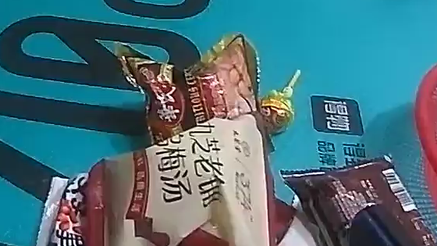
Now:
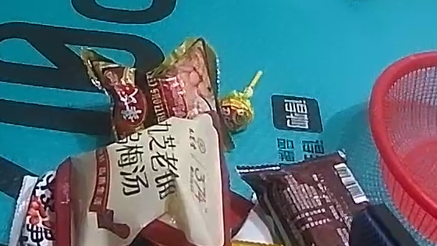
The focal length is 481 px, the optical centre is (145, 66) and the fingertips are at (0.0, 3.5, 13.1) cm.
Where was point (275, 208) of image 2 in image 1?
[322, 217]
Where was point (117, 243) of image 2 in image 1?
out of view
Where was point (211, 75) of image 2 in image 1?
[252, 73]
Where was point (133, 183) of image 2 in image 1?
[174, 189]
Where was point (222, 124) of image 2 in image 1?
[263, 126]
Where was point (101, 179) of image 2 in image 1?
[140, 184]
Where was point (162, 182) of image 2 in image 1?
[206, 188]
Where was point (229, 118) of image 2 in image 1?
[269, 119]
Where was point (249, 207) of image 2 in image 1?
[292, 214]
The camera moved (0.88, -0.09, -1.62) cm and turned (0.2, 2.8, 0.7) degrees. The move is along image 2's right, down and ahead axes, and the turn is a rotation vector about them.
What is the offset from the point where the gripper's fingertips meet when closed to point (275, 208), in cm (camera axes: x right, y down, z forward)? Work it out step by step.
Match in image 1: (322, 217)
Lens distortion: too large to triangulate
Depth ≈ 23.4 cm
Right of the camera ≈ 6.7 cm
Down from the camera ≈ 7.4 cm
From the fingertips = (right, down, depth) - fingertips = (6.7, 7.4, 23.4) - (0.0, 3.5, 13.1) = (6.7, 3.9, 10.3) cm
Would closing now pinch that exact spot? no
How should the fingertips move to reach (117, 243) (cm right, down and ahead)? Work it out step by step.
Match in image 1: out of view, so can't triangulate
Depth ≈ 21.4 cm
Right of the camera ≈ -1.3 cm
Down from the camera ≈ 8.3 cm
From the fingertips = (right, down, depth) - fingertips = (-1.3, 8.3, 21.4) - (0.0, 3.5, 13.1) = (-1.3, 4.8, 8.3) cm
Would closing now pinch that exact spot? no
